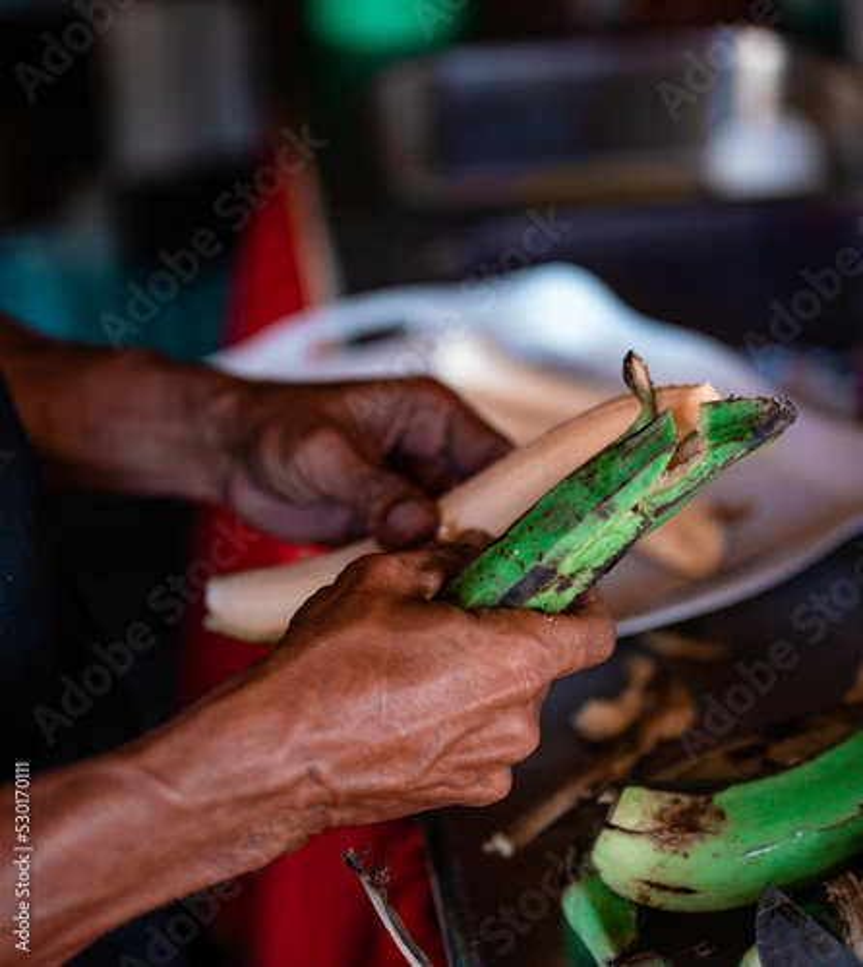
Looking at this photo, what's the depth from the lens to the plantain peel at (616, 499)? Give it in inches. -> 19.3
